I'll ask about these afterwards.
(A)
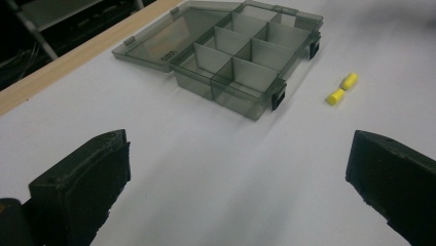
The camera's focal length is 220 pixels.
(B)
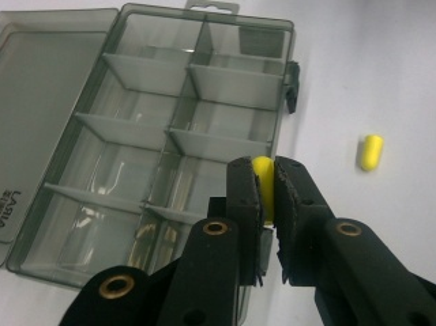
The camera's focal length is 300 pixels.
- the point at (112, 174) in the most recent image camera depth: 22 centimetres
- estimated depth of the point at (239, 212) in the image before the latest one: 21 centimetres
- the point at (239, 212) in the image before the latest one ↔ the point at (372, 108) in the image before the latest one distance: 21 centimetres
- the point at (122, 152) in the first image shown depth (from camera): 8 centimetres
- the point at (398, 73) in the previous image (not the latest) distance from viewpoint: 30 centimetres
